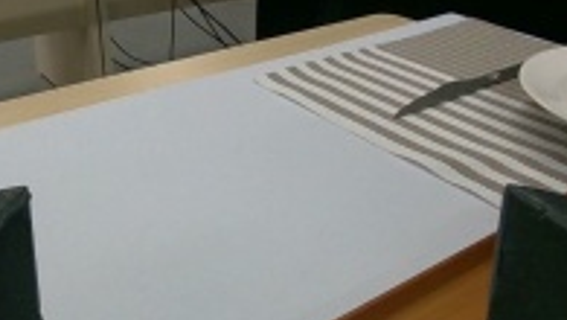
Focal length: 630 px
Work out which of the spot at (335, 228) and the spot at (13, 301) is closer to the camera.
spot at (13, 301)

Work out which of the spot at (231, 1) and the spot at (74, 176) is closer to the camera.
spot at (74, 176)

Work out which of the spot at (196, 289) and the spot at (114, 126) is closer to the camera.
spot at (196, 289)

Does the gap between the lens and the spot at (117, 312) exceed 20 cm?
Yes

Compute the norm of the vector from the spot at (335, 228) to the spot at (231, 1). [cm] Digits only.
143.2

